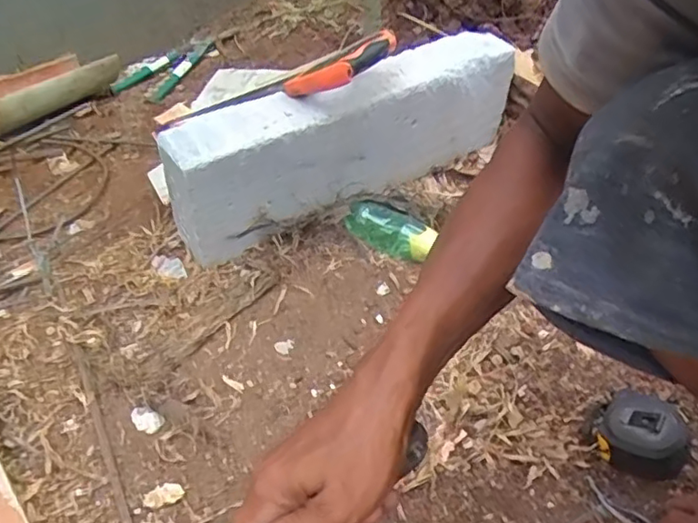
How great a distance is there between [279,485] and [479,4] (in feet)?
3.81

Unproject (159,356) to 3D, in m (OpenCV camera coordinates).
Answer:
(-0.236, 0.118, 0.740)

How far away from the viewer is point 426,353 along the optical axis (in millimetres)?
332

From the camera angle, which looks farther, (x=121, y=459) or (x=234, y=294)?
(x=234, y=294)

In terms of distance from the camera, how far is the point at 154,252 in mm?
863

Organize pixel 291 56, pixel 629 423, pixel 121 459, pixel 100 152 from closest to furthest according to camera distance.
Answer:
1. pixel 629 423
2. pixel 121 459
3. pixel 100 152
4. pixel 291 56

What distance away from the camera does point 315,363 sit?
2.391 ft

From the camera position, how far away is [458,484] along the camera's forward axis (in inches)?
22.55

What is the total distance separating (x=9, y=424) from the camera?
0.67 meters

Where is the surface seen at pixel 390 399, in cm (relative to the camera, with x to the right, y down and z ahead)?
(2.2, 7.4, 31.7)

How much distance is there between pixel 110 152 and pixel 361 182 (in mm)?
464

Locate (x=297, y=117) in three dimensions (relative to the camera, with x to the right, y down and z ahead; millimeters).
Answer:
(-68, -190, 786)

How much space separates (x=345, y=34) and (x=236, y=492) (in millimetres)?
1097

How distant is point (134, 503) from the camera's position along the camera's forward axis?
590 mm

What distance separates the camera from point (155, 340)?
2.500ft

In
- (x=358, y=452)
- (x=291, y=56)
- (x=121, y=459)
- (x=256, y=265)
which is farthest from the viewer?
(x=291, y=56)

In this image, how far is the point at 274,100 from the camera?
821 mm

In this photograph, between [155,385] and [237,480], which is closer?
[237,480]

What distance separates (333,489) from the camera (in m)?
0.29

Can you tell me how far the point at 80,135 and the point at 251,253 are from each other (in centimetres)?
45.7

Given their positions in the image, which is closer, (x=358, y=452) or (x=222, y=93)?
(x=358, y=452)

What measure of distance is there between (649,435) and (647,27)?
0.40 metres

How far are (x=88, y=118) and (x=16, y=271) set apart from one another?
1.233 ft
